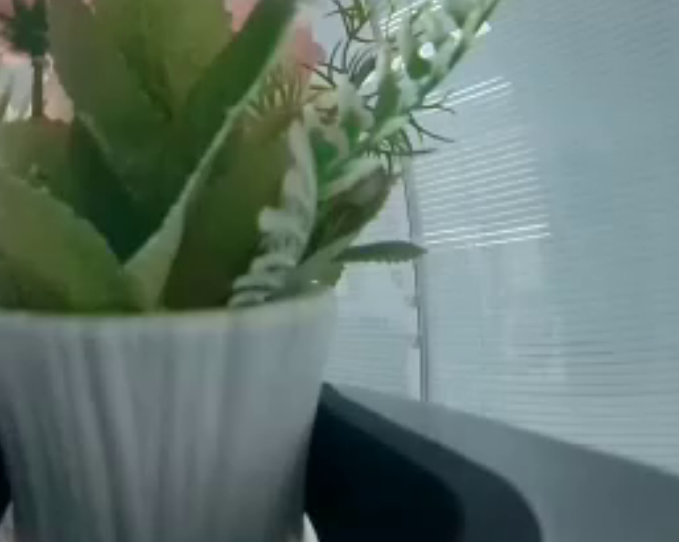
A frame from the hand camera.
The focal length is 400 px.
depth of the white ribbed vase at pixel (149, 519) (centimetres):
7.2
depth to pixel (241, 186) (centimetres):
7.9
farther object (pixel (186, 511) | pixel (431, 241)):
pixel (431, 241)
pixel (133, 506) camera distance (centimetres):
7.0
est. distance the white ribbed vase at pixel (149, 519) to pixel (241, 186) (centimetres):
7.2
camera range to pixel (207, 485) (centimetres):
7.7
